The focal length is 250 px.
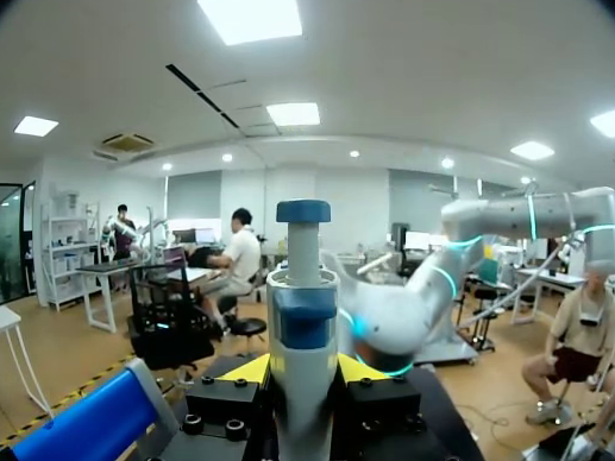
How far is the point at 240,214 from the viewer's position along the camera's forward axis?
249.2cm

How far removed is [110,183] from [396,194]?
608.3cm

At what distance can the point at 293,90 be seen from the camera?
7.961 feet

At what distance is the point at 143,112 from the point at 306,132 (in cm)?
237.1

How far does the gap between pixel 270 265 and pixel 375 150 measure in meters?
2.65

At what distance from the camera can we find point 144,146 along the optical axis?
3.46 metres

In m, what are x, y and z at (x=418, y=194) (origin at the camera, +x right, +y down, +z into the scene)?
(2.431, -0.848, 5.184)

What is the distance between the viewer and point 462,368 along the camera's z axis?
1.71m

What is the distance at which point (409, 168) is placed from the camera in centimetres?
499.4

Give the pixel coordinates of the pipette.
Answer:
(302, 321)

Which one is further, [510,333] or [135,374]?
[510,333]

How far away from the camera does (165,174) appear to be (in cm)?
526.0

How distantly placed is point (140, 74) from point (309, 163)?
393.4 cm

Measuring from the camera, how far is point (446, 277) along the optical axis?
44.3 cm

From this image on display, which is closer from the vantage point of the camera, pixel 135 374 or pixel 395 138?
pixel 135 374

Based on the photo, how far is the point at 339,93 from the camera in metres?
2.46

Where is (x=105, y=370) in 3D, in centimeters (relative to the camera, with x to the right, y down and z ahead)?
(-175.4, 113.9, 139.4)

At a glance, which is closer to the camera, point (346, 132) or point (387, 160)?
point (346, 132)
